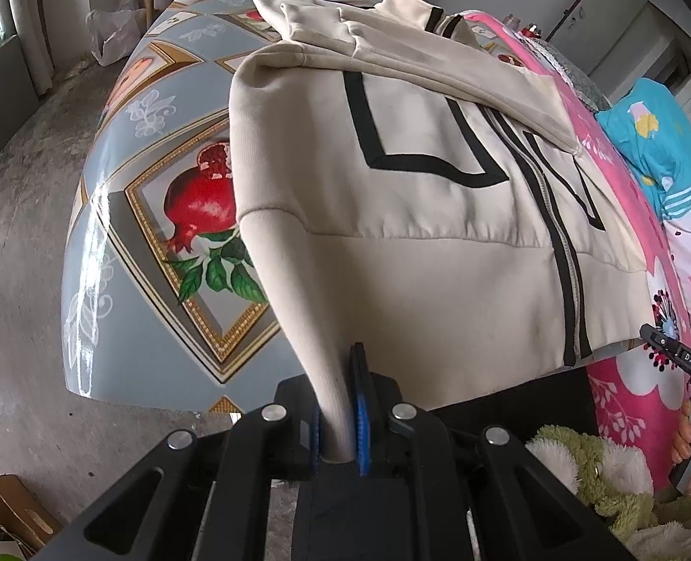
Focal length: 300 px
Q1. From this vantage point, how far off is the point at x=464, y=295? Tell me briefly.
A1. Looks like 5.8 inches.

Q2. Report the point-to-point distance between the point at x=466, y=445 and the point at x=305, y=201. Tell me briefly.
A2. About 4.8 inches, straight-line.

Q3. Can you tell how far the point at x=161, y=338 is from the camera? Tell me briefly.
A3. Depth: 4.3 inches.

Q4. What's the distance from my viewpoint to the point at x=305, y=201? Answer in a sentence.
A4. It's about 5.5 inches away.

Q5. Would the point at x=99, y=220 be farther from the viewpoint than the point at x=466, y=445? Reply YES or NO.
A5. YES

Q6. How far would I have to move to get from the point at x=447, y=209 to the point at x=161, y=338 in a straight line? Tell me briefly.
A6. Looks like 6.3 inches.

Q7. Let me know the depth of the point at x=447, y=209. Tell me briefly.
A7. 6.4 inches, roughly.

